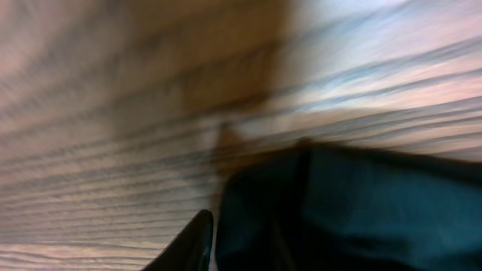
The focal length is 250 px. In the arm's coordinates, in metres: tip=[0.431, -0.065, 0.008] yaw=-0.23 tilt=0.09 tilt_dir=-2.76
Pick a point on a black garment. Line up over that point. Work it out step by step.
Black garment: at (337, 209)
Where the gripper would land: (240, 208)
Gap right in the picture ≈ 0.039 m
Gap up in the picture ≈ 0.003 m
Picture right, in the arm's axes = (cos(yaw), sin(yaw)) = (cos(-0.23), sin(-0.23)) = (0.974, -0.228)
Picture up, in the arm's axes = (-sin(yaw), cos(yaw)) = (0.228, 0.974)
Move = gap right × picture right + gap up × picture up = 0.039 × (0.974, -0.228) + 0.003 × (0.228, 0.974) = (0.039, -0.006) m
Target = tip + move = (0.431, -0.065) + (0.039, -0.006) = (0.470, -0.071) m
Distance to move = √(0.039² + (-0.006)²) = 0.039 m
Lined up to begin with (within 0.02 m)? 0.039 ≥ 0.02, so no
